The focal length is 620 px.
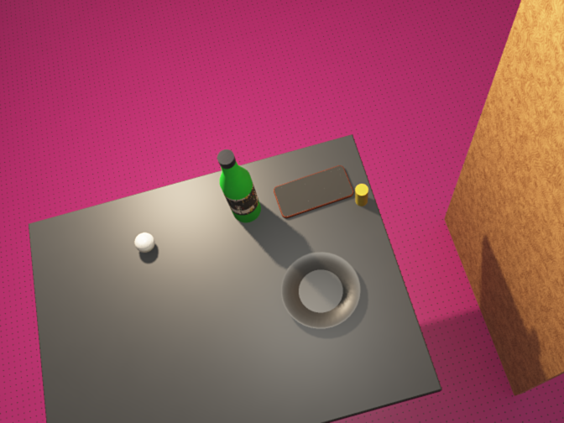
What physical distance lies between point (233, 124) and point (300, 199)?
1012 millimetres

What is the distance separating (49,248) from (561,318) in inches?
42.42

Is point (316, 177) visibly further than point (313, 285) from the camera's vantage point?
Yes

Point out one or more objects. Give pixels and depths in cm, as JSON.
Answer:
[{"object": "plate", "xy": [321, 289], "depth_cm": 119.7}, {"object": "ball", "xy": [144, 242], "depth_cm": 123.9}, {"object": "bottle", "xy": [237, 188], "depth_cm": 113.6}, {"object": "cylinder", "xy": [361, 195], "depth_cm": 121.2}]

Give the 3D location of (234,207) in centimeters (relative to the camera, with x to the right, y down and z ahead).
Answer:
(-9.2, -0.7, 120.7)

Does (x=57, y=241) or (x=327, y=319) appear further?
(x=57, y=241)

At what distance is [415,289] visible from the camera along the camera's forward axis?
75.44 inches

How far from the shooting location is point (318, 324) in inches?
45.70

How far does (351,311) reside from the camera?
116.2 cm

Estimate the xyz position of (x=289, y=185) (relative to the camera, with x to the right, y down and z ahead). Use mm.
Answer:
(15, -53, 1287)

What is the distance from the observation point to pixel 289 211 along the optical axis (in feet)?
4.149

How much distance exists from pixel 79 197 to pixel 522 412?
1.577 meters

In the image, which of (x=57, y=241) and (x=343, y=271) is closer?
(x=343, y=271)

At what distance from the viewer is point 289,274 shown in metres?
1.205

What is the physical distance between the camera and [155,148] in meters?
2.216

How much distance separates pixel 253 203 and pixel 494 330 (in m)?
0.947

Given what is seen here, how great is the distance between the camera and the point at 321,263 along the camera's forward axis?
121.2 centimetres

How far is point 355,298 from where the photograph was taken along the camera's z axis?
1.172 m
